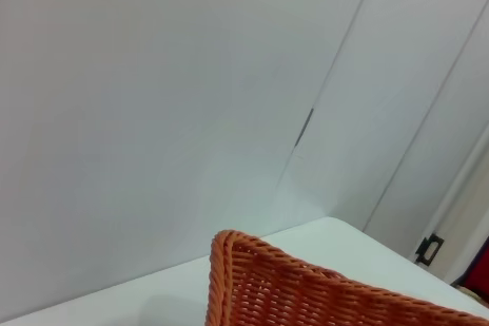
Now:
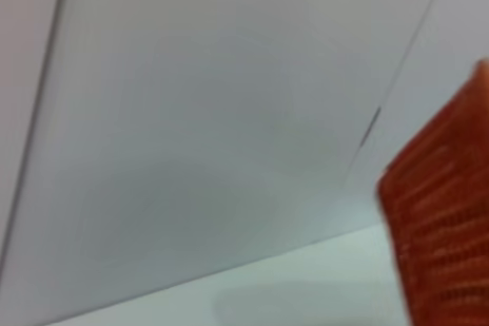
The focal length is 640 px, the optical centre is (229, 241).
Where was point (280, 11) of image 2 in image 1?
[206, 15]
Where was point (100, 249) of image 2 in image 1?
[31, 253]
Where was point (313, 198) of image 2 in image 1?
[250, 198]
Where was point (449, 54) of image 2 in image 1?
[378, 55]
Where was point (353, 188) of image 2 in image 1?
[290, 186]
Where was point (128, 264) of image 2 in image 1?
[61, 267]
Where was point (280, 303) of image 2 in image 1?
hidden
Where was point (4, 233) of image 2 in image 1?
out of view
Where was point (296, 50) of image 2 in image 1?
[225, 53]
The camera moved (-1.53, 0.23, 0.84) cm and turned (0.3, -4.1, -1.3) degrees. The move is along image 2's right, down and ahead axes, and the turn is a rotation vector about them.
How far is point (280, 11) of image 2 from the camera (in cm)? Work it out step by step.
In image 1: (206, 15)
Lens distortion: small
Corrected for the turn = (206, 15) rotated by (-0.3, 4.1, 1.3) degrees = (257, 19)
Parallax in x = 257 − 280 = -23 px
Pixels from centre = 257 − 229 = 28 px
Depth = (focal length × move right − pixels from centre × move ahead) ÷ parallax = (640 × (-1.53) − 28 × 0.84) ÷ (-23) = (-979.2 − 23.52) ÷ (-23) = -1002.72 ÷ (-23) = 43.6 cm
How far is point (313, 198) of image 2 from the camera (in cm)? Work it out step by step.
In image 1: (250, 198)
Lens distortion: small
Corrected for the turn = (250, 198) rotated by (-0.3, 4.1, 1.3) degrees = (297, 202)
Parallax in x = 297 − 313 = -16 px
Pixels from centre = 297 − 229 = 68 px
Depth = (focal length × move right − pixels from centre × move ahead) ÷ parallax = (640 × (-1.53) − 68 × 0.84) ÷ (-16) = (-979.2 − 57.12) ÷ (-16) = -1036.32 ÷ (-16) = 64.8 cm
